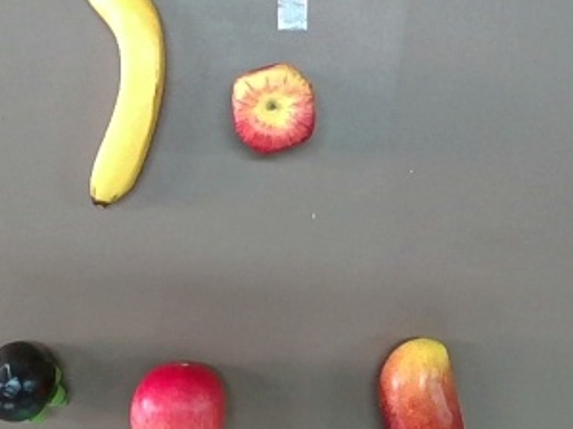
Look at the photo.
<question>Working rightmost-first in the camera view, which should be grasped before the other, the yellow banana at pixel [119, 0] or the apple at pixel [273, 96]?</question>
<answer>the apple</answer>
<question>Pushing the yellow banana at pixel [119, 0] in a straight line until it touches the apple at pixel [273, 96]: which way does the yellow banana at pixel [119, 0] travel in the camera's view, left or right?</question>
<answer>right</answer>
